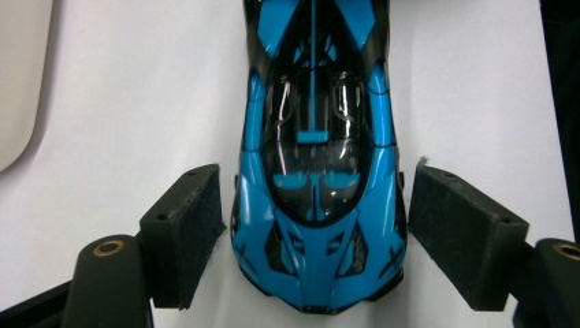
The car at (318, 171) is at a depth of 116 millimetres.
Seen from the camera, the spot at (199, 204) lies at a depth of 83 millimetres.
The distance between the lens and the spot at (430, 170) is 94 millimetres.
Of the spot at (59, 41) and the spot at (460, 79), the shallower in depth is the spot at (460, 79).
Seen from the camera, the spot at (125, 81) lies at a depth of 179 millimetres.
